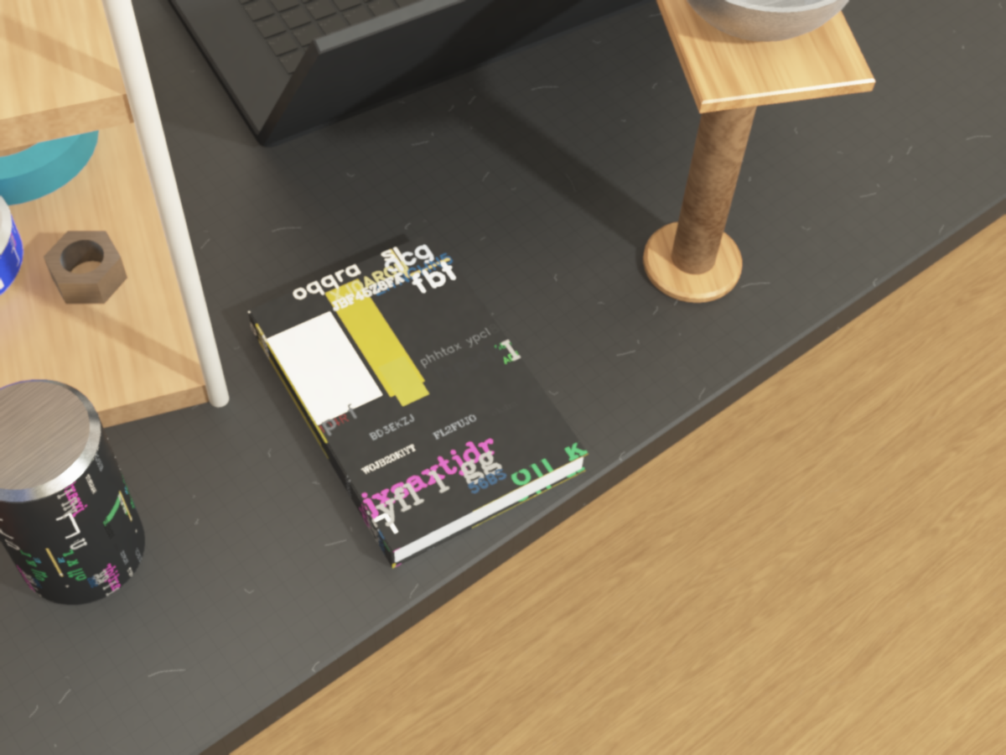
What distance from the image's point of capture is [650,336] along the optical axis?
828 millimetres

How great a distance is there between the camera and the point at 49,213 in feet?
2.76

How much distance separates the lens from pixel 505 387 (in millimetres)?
781

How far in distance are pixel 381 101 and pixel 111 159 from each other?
0.18m

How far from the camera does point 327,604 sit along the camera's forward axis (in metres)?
0.73

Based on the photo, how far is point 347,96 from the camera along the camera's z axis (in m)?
0.84

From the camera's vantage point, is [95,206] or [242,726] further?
[95,206]

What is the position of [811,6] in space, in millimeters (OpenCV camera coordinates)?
(141, -169, 630)

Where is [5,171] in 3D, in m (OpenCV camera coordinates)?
(-0.298, -0.123, 0.828)

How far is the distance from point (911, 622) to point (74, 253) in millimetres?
1215

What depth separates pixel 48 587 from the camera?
27.59 inches

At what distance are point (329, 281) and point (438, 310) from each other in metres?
0.07

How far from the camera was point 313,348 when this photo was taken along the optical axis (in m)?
0.79

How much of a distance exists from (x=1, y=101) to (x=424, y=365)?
0.29 metres

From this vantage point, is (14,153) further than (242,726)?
Yes

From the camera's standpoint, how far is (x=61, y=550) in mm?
666

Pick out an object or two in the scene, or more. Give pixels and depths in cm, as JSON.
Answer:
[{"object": "book", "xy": [416, 397], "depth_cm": 77.6}]

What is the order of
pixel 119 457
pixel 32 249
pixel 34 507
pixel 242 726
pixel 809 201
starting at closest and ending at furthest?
1. pixel 34 507
2. pixel 242 726
3. pixel 119 457
4. pixel 32 249
5. pixel 809 201
